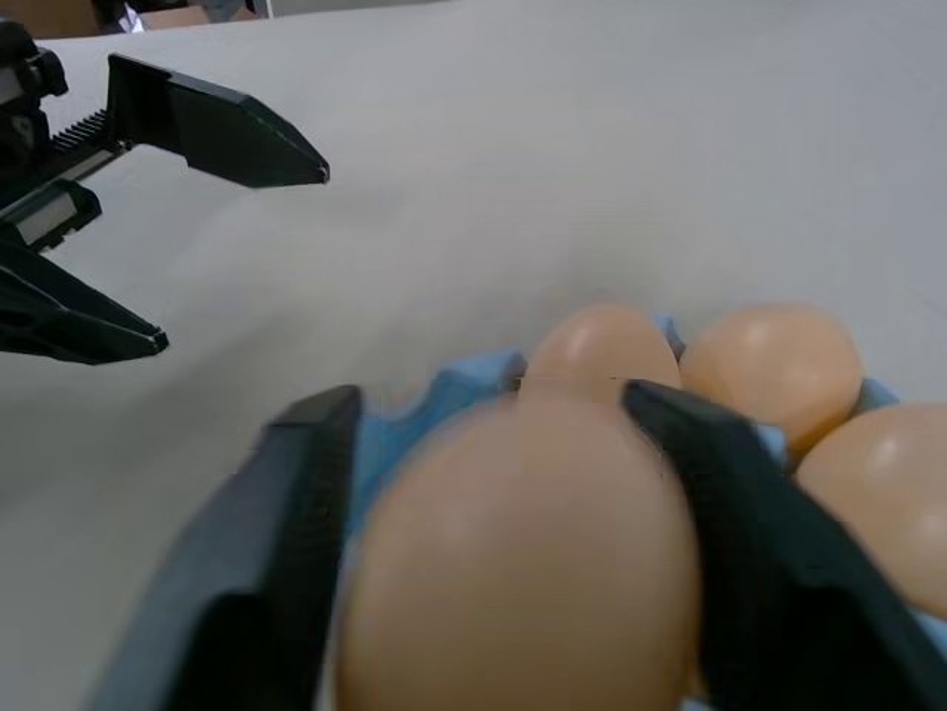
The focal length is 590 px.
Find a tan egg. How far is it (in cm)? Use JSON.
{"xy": [527, 576], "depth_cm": 6.3}
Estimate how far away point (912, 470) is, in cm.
10.8
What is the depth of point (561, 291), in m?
0.215
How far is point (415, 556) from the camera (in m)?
0.067
